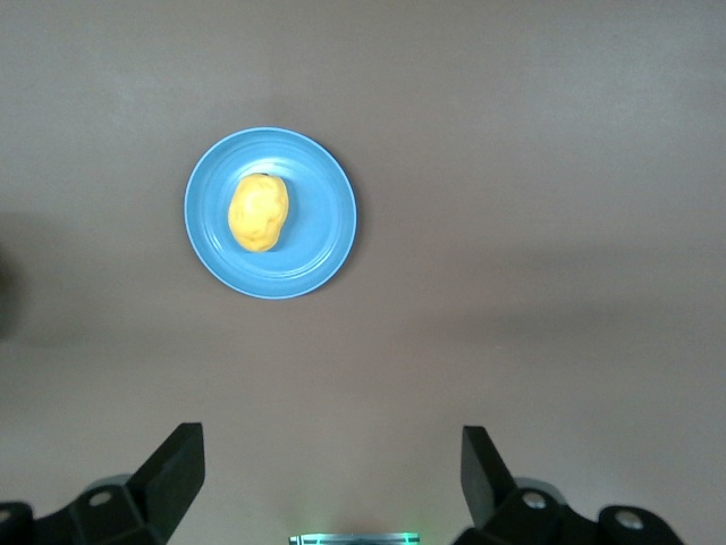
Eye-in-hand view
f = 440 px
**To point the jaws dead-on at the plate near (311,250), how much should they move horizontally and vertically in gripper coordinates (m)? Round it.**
Move the gripper 0.05 m to the left and 0.04 m up.

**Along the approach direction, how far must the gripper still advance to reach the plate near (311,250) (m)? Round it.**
0.38 m.

